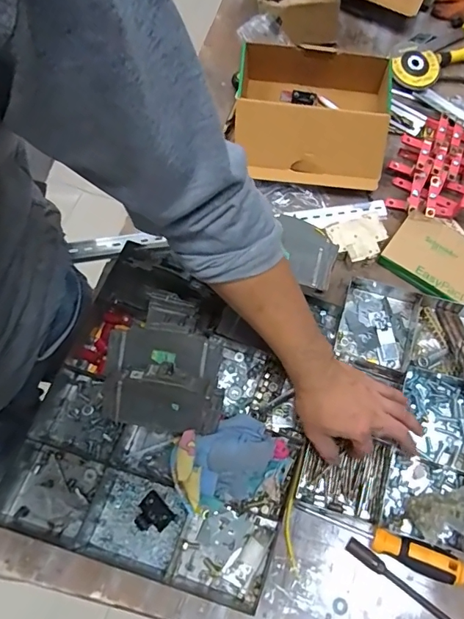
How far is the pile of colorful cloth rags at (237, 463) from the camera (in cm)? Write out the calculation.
Endpoints: (173, 480), (287, 444)
Real size: about 13.7 cm
Size in pixels = sqrt((287 - 173)^2 + (480 - 444)^2) = 120 px
Focal length: about 440 px
Distance from the camera = focal length * real size / size in pixels = 440 * 13.7 / 120 = 50.2 cm
